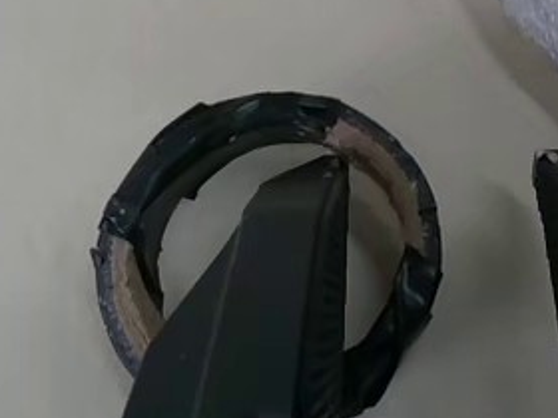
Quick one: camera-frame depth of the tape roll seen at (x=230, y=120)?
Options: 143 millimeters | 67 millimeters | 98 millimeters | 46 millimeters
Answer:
98 millimeters
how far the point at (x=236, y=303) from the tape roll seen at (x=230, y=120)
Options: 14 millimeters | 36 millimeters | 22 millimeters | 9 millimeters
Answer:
36 millimeters
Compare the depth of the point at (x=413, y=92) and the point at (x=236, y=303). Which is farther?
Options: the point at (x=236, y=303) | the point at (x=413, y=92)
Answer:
the point at (x=413, y=92)
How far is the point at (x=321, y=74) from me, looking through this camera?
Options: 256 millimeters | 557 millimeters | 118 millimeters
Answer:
118 millimeters
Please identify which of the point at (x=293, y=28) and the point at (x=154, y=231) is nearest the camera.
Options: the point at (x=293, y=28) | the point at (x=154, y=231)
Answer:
the point at (x=154, y=231)
